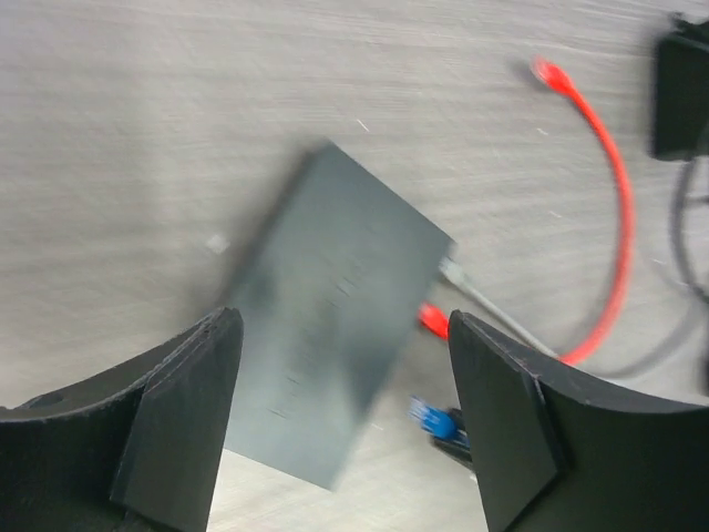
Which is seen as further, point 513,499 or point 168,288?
point 168,288

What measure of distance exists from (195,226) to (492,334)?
163 millimetres

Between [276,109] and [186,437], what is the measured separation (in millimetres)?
189

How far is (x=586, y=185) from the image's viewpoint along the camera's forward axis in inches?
13.71

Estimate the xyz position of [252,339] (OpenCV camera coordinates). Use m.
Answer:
(-0.050, 0.035, 0.211)

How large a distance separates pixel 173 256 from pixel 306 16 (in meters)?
0.15

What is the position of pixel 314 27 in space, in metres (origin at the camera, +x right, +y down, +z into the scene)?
(-0.024, -0.139, 0.248)

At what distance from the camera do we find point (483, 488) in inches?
4.48

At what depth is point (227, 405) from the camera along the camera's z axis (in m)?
0.13

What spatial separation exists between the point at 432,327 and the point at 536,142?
167mm

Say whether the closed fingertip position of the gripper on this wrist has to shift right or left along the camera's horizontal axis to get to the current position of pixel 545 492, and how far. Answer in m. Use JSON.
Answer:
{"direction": "right", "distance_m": 0.038}

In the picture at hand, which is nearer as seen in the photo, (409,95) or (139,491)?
(139,491)

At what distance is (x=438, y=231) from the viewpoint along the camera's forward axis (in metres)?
0.26

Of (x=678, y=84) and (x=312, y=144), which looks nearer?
(x=312, y=144)

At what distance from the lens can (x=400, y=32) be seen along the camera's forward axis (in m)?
0.27

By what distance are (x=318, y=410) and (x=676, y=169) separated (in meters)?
0.40

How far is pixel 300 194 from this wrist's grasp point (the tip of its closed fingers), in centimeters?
9.5

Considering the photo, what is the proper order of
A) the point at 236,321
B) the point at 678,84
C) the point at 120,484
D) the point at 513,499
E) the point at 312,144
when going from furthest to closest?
the point at 678,84 → the point at 312,144 → the point at 236,321 → the point at 513,499 → the point at 120,484

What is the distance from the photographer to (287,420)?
219mm

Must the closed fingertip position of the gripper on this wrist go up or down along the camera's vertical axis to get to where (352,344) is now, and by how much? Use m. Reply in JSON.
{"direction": "down", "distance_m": 0.022}

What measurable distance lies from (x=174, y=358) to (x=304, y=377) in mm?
129

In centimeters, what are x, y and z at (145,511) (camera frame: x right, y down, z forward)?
(-3.9, 4.5, 8.0)

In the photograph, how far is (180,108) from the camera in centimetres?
21.9

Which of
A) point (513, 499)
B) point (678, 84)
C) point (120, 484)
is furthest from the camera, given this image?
point (678, 84)

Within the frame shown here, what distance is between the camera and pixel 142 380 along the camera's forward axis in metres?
0.09

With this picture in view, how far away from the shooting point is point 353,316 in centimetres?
23.4

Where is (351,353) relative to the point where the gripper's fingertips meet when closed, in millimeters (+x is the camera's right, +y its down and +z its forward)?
(1, 27, 84)
